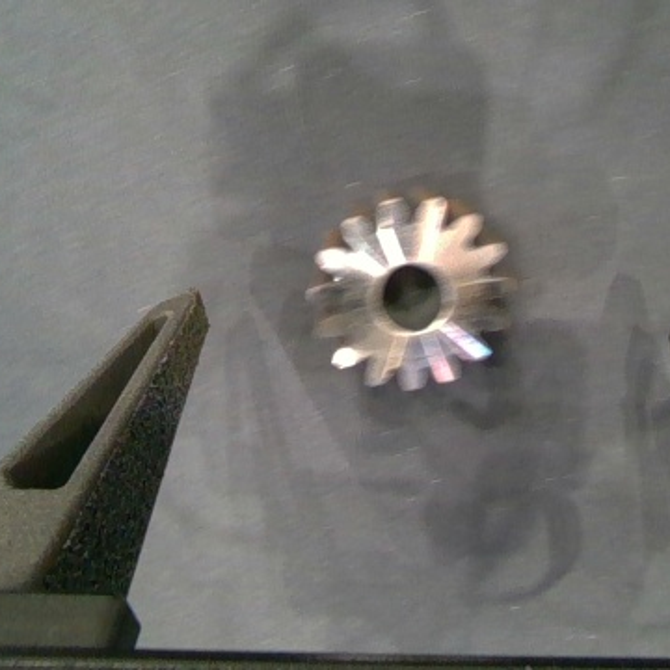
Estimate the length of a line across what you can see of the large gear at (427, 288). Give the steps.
Real size ≈ 3.7 cm
Opposite edges: (318, 313), (491, 274)
Apparent size = √((491 − 318)² + (313 − 274)²) = 177 px
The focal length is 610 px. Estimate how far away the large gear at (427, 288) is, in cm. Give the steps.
Distance from the camera = focal length × real size / apparent size = 610 × 3.7 / 177 = 12.8 cm
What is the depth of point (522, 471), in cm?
17.5
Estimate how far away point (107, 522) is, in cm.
8.2
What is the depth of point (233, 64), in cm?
13.4
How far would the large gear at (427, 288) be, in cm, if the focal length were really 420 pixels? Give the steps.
Distance from the camera = focal length × real size / apparent size = 420 × 3.7 / 177 = 8.8 cm
